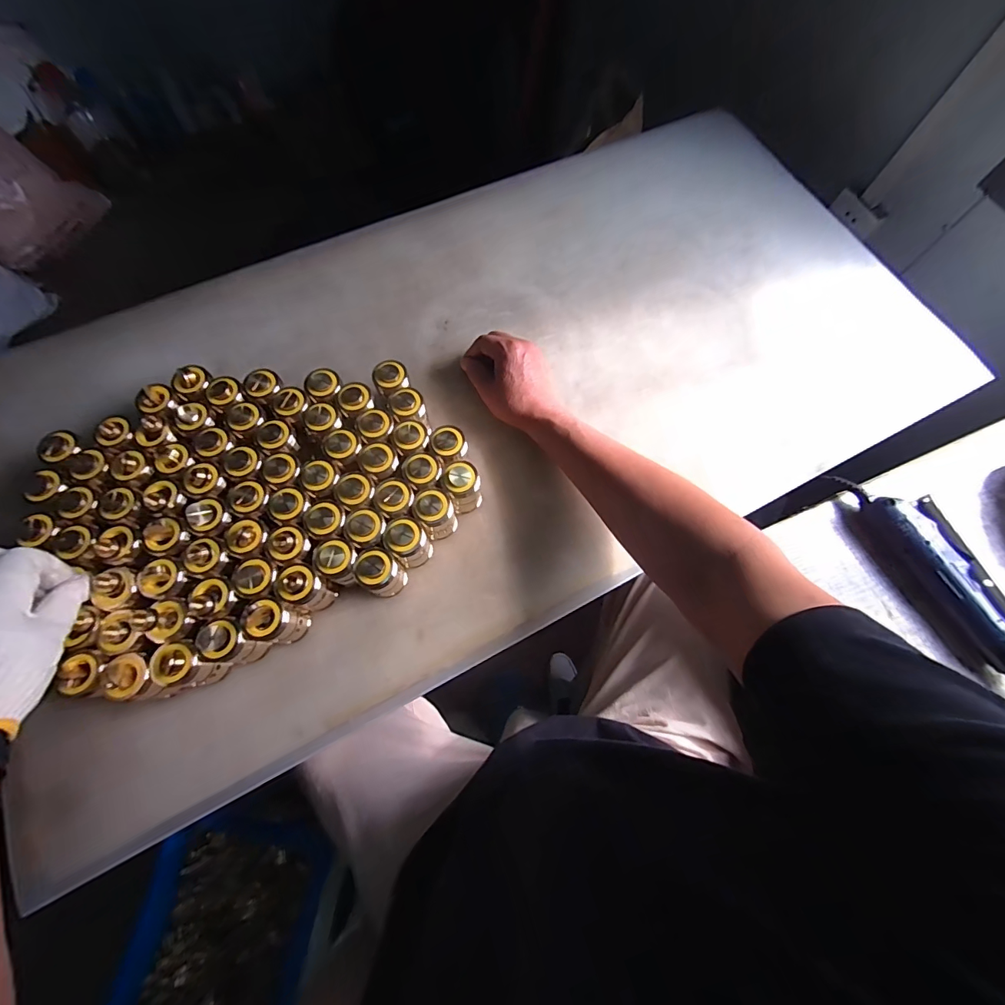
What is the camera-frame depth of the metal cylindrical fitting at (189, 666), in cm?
38.9
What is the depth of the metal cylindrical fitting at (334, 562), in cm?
43.2
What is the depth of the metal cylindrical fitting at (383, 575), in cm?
42.9
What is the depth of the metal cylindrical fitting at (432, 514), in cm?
45.2
